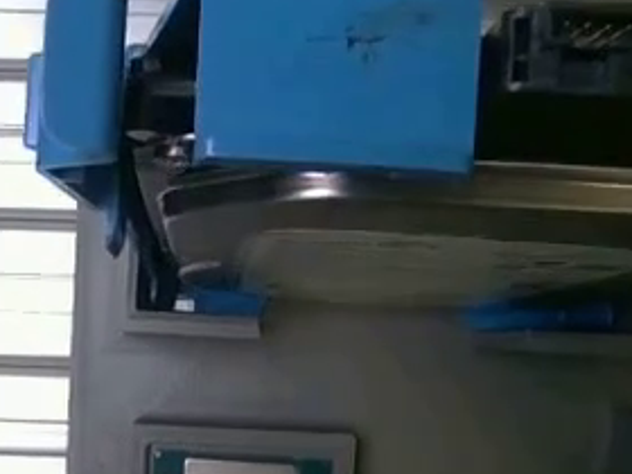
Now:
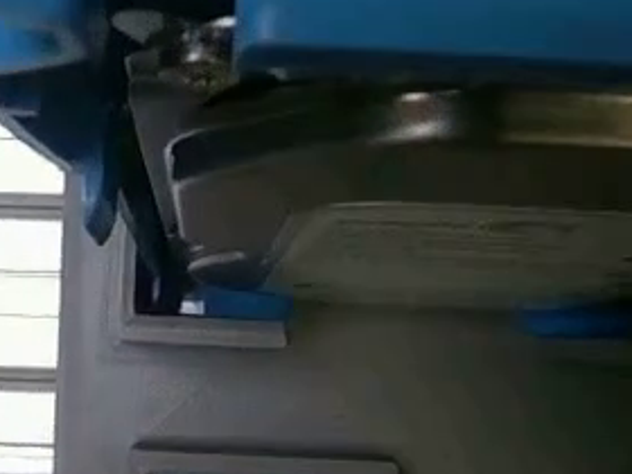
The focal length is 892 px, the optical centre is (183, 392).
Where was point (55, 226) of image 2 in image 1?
[69, 236]
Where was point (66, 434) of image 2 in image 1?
[78, 412]
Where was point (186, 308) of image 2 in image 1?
[179, 305]
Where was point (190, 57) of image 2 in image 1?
[171, 152]
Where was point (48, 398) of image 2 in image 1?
[64, 381]
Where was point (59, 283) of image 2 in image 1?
[73, 284]
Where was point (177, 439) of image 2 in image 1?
[172, 415]
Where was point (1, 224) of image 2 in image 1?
[23, 235]
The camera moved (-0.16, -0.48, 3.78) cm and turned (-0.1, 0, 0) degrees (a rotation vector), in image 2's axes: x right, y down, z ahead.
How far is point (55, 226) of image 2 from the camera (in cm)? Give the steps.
Same point in image 1: (69, 236)
Lens distortion: small
With the camera's turn undone = (69, 236) rotated by (0.1, 0, 0) degrees = (69, 234)
Parallax in x = 69 − 55 = 14 px
Pixels from centre = 69 − 183 = -114 px
Depth = (focal length × move right − pixels from centre × move ahead) ÷ parallax = (892 × (-0.16) − (-114) × 3.78) ÷ 14 = (-142.72 − (-430.92)) ÷ 14 = 288.2 ÷ 14 = 20.6 cm
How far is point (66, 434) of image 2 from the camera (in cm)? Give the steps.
Same point in image 1: (78, 412)
Lens distortion: small
With the camera's turn undone = (78, 412) rotated by (0.1, 0, 0) degrees = (78, 410)
Parallax in y = 410 − 434 = -24 px
Pixels from centre = 410 − 392 = 18 px
Depth = (focal length × move down − pixels from centre × move ahead) ÷ parallax = (892 × (-0.48) − 18 × 3.78) ÷ (-24) = (-428.16 − 68.04) ÷ (-24) = -496.2 ÷ (-24) = 20.7 cm
